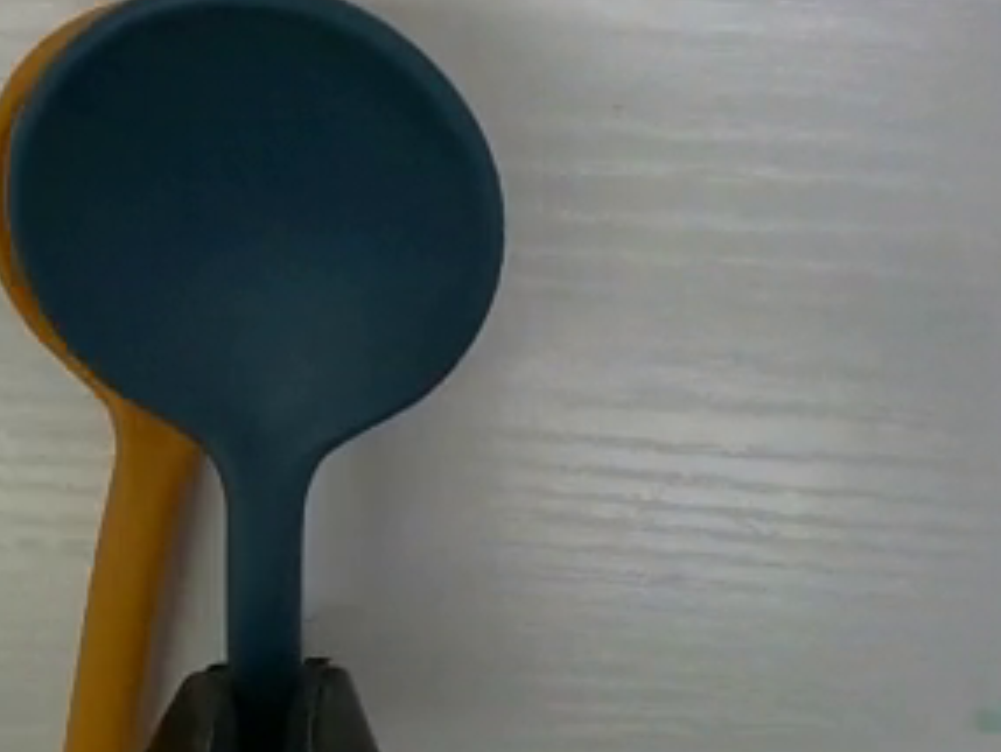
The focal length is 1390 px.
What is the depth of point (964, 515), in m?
0.159
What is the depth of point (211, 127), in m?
0.118
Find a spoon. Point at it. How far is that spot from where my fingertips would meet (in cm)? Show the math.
Where the fingertips would meet: at (276, 700), depth ≈ 14.9 cm
Spoon: at (253, 187), depth ≈ 12.0 cm
Ahead = object depth - fingertip depth = 12.0 - 14.9 = -2.9 cm
Right of the fingertips ≈ -0.1 cm
Down from the fingertips ≈ -4.8 cm
Distance = sqrt(ahead^2 + right^2 + down^2) = sqrt((-2.9)^2 + (-0.1)^2 + (-4.8)^2) = 5.6 cm
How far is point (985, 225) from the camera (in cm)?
14.6
